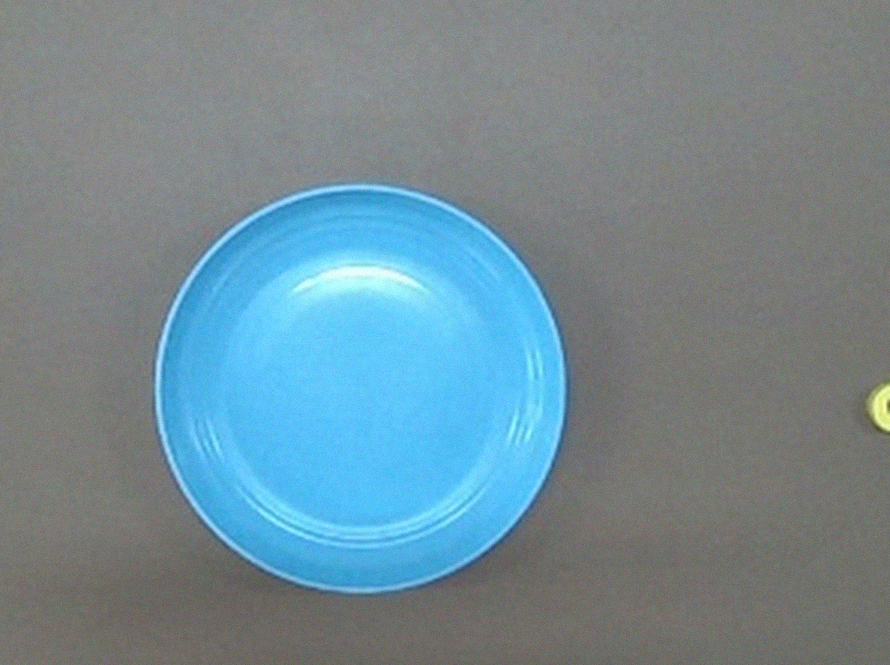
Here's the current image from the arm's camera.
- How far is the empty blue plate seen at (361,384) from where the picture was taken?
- 0.578m
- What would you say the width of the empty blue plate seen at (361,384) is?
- 0.197m
